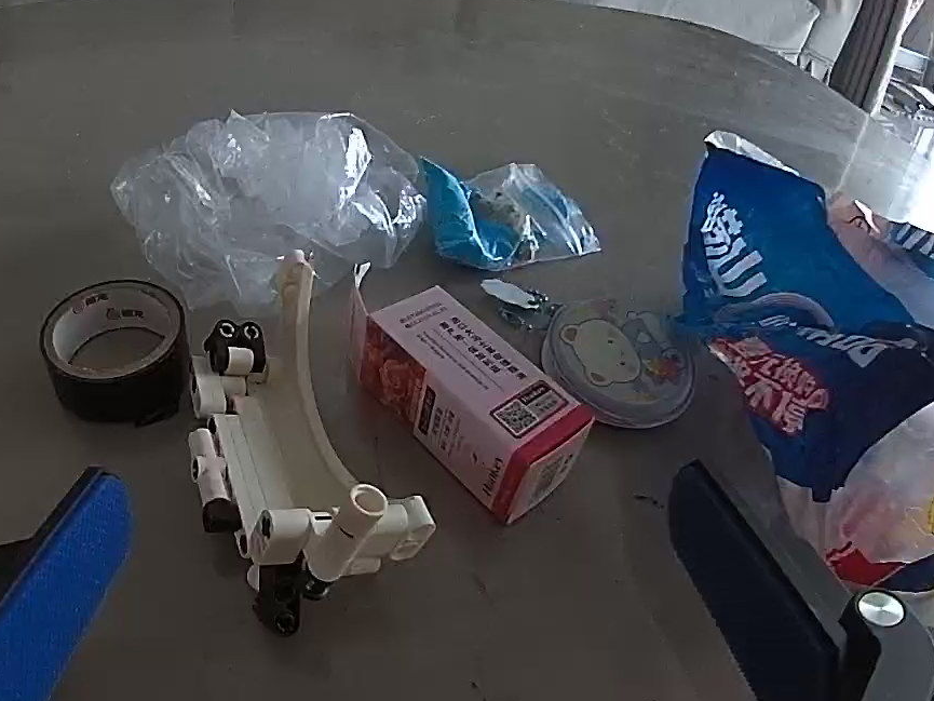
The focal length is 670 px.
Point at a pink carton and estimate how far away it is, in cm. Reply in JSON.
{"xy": [465, 403], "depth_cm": 17.3}
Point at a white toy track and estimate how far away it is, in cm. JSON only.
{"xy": [293, 445], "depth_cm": 16.5}
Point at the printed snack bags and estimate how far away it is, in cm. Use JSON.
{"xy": [887, 358], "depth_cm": 13.2}
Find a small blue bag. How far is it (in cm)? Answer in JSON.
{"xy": [497, 217], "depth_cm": 27.6}
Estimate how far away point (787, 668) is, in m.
0.064
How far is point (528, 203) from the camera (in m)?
0.291
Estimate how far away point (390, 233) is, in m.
0.221
